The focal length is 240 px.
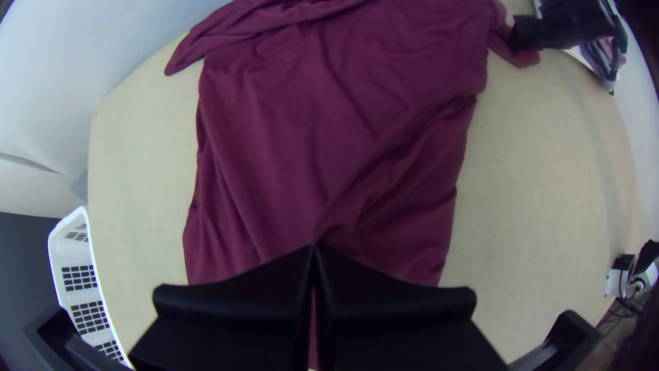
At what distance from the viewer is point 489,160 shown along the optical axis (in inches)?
8.05

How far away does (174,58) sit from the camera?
28.8cm

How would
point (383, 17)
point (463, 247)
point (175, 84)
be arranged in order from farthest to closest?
1. point (175, 84)
2. point (383, 17)
3. point (463, 247)

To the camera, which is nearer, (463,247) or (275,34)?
(463,247)

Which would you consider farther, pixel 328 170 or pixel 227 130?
pixel 227 130

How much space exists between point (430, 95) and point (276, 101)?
0.560 ft

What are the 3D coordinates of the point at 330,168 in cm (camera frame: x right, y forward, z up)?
(1.7, 23.2, 2.1)

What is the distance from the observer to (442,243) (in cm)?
20.0

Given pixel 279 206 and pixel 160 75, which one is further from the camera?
pixel 160 75

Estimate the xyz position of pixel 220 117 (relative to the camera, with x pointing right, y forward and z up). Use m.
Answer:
(-0.110, 0.257, 0.086)

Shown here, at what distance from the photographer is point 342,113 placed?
0.237 metres

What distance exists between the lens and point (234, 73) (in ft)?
0.866

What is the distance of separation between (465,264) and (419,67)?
22.2cm

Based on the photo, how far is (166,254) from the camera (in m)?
0.259

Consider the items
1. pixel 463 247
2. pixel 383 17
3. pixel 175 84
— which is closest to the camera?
pixel 463 247

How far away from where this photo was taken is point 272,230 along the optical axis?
0.232 meters

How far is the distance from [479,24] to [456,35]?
0.054 metres

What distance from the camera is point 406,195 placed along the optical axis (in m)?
0.205

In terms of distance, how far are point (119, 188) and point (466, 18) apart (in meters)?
0.589

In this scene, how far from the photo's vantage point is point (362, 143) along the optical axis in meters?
0.229

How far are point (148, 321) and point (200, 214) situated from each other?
220mm

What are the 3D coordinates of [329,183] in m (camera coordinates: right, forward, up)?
(0.016, 0.230, 0.006)

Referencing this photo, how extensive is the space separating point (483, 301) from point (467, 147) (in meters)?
0.170
